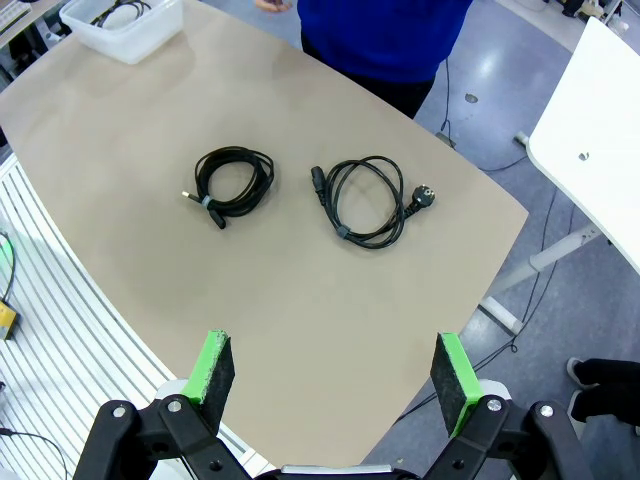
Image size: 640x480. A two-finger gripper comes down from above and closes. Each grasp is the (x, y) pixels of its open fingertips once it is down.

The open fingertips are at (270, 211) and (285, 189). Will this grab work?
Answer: No

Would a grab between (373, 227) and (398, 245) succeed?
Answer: Yes

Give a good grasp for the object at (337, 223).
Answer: [[377, 220], [392, 254]]

